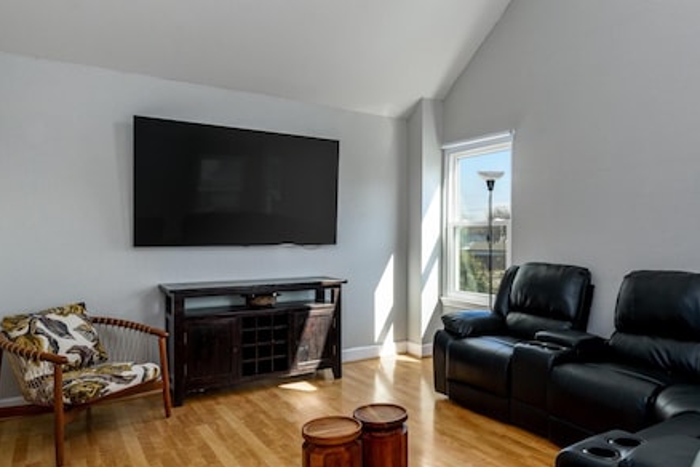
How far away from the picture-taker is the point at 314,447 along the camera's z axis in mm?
2327

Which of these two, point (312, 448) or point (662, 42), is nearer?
point (312, 448)

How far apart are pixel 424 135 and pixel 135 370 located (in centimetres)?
323

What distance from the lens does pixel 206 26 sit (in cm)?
380

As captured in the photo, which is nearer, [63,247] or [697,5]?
[697,5]

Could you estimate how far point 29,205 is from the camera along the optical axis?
3.71 metres

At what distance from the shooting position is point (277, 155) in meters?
4.43

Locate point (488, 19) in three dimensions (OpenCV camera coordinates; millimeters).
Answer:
(1230, -1878, 4303)

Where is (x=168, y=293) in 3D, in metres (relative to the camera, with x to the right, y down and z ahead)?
(-1.30, 0.44, 3.82)

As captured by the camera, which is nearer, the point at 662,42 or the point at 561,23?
the point at 662,42

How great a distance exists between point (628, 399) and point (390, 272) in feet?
9.64

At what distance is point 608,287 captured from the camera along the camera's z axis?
337 centimetres

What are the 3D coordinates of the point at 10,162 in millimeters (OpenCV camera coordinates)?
(-2261, -478, 3661)

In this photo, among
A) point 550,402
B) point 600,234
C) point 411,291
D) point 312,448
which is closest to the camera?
point 312,448

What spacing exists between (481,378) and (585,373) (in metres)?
0.77

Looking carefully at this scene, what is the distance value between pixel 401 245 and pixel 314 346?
150cm

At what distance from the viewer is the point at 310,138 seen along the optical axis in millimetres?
4599

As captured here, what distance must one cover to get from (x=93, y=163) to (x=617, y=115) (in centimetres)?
378

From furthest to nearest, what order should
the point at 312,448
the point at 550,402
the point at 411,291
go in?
the point at 411,291
the point at 550,402
the point at 312,448

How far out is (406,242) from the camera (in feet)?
17.0

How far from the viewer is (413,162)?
509cm

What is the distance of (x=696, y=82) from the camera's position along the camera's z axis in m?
2.84

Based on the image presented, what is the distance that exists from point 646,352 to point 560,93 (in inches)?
80.7
